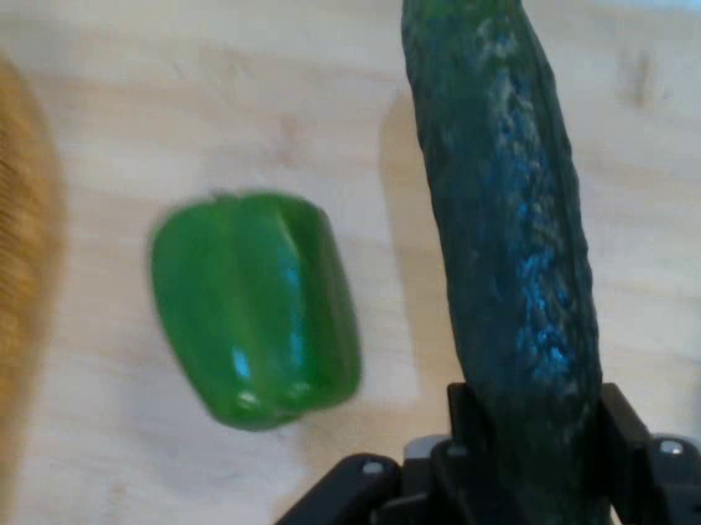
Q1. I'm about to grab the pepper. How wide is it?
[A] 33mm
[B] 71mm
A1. [B]

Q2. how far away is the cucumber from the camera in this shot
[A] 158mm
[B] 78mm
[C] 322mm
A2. [A]

